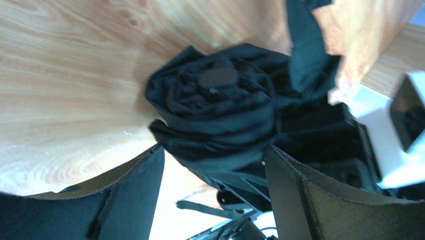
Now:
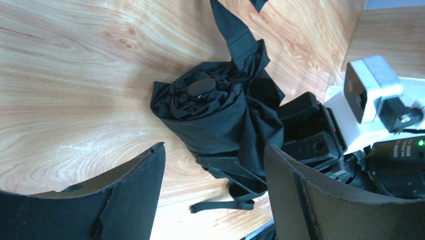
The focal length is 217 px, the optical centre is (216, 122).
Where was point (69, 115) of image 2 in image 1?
[25, 108]
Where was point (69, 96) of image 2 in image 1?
[27, 82]
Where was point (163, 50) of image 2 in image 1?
[180, 35]
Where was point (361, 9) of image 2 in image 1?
[406, 21]
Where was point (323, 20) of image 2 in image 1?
[368, 28]
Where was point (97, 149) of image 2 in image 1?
[63, 149]
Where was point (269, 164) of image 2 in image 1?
on the gripper
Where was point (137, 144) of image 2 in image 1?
[117, 145]
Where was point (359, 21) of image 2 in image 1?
[400, 34]
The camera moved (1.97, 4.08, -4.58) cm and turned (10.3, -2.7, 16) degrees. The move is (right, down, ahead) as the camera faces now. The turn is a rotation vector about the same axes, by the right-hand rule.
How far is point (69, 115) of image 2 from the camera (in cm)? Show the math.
Match in image 1: (25, 108)
Lens distortion: small
Without the rotation = (25, 108) rotated by (-10.3, 2.7, -16) degrees = (47, 198)
Disparity in y = 198 - 115 = 83 px
Pixels from centre = 198 - 122 = 76 px
Depth = (focal length * move down - pixels from centre * move ahead) / disparity = (217 * 4.08 - 76 * (-4.58)) / 83 = (885.36 - (-348.08)) / 83 = 1233.44 / 83 = 14.9 cm
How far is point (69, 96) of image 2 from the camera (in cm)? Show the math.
Match in image 1: (27, 82)
Lens distortion: small
Without the rotation = (27, 82) rotated by (-10.3, 2.7, -16) degrees = (45, 172)
Disparity in y = 172 - 96 = 76 px
Pixels from centre = 172 - 122 = 50 px
Depth = (focal length * move down - pixels from centre * move ahead) / disparity = (217 * 4.08 - 50 * (-4.58)) / 76 = (885.36 - (-229)) / 76 = 1114.36 / 76 = 14.7 cm
